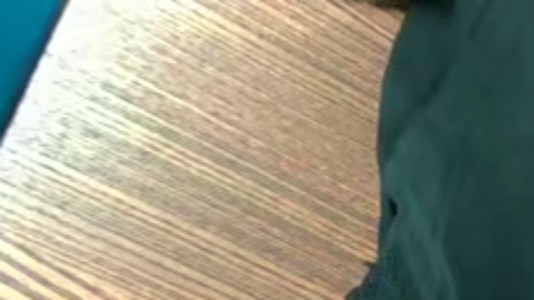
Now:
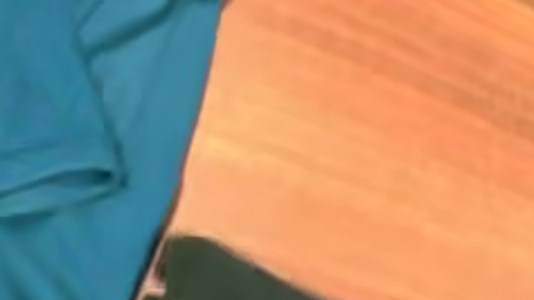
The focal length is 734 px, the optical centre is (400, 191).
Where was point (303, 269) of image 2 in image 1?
out of view
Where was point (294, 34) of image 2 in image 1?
out of view
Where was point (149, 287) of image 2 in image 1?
out of view
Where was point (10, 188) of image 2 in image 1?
out of view
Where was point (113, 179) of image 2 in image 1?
out of view
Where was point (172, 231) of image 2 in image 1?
out of view
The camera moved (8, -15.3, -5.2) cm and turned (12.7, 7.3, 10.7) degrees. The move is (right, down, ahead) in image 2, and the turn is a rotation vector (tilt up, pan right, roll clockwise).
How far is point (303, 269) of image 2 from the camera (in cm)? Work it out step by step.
Match in image 1: out of view, so can't triangulate
Estimated depth ≈ 38.1 cm
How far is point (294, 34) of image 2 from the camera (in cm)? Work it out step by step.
Match in image 1: out of view, so can't triangulate
Estimated depth ≈ 42.1 cm
